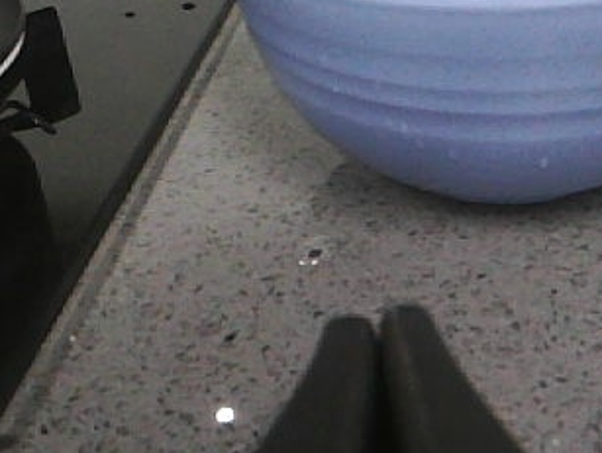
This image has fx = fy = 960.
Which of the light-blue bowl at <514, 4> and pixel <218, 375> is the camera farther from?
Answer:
Pixel <218, 375>
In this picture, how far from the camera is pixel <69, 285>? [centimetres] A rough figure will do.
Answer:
24 centimeters
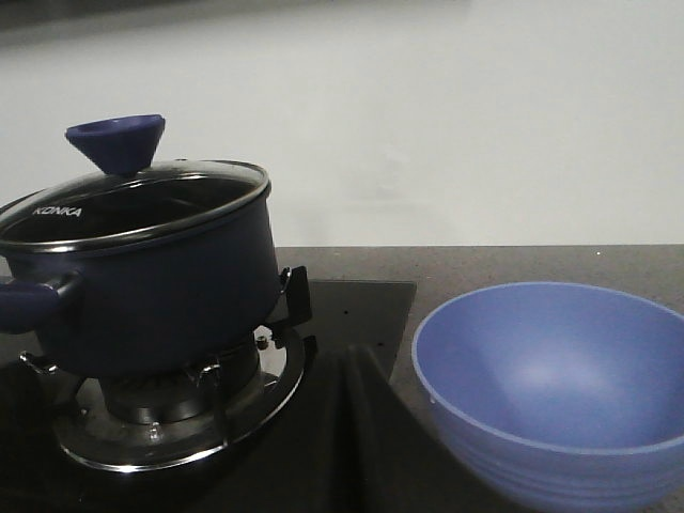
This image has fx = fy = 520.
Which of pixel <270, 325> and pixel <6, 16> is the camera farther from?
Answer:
Pixel <6, 16>
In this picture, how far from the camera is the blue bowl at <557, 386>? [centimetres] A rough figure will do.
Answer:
33 centimeters
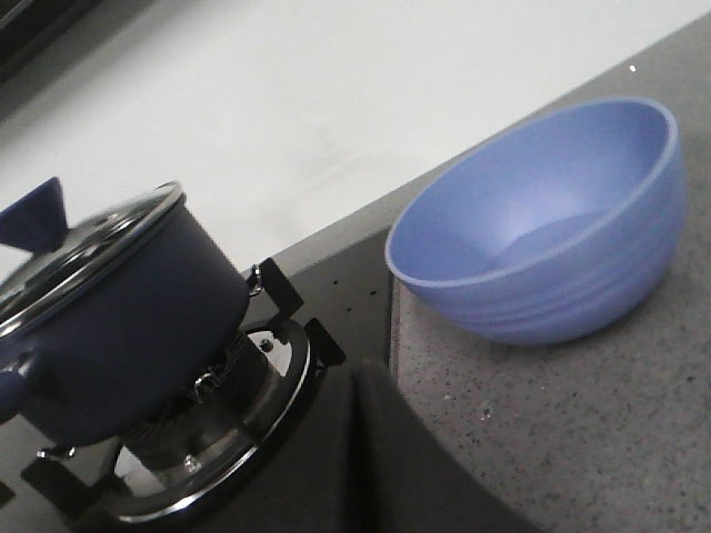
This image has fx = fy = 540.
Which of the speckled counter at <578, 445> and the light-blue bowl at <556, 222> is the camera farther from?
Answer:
The light-blue bowl
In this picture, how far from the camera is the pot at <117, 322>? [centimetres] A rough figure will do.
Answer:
29 centimeters
